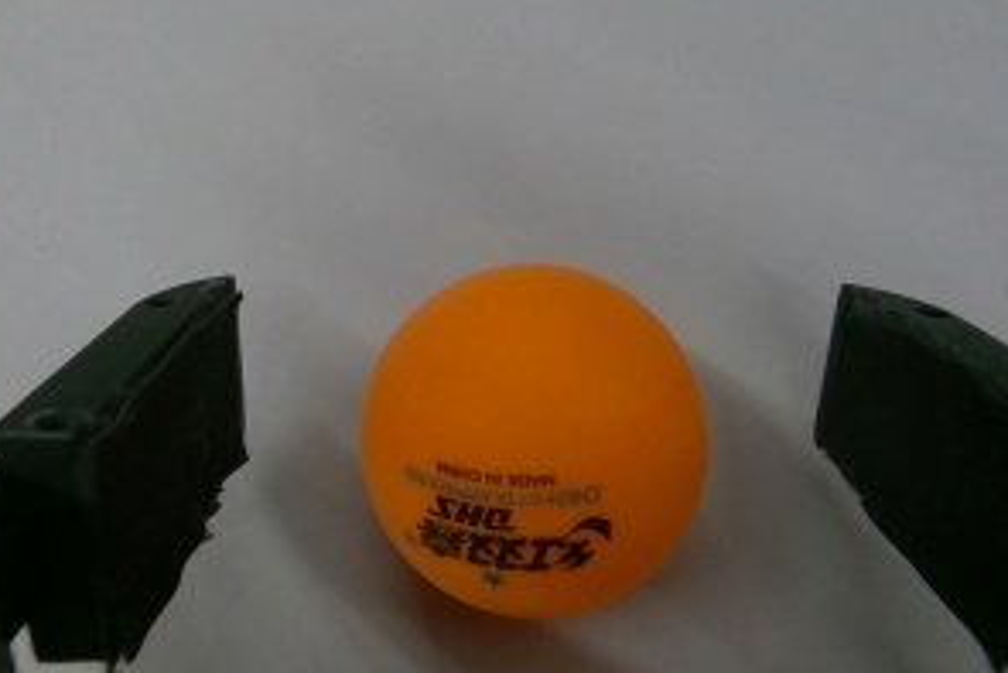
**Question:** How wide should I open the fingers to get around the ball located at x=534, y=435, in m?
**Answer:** About 0.037m.

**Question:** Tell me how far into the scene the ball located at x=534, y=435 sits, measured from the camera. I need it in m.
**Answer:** About 0.072m.

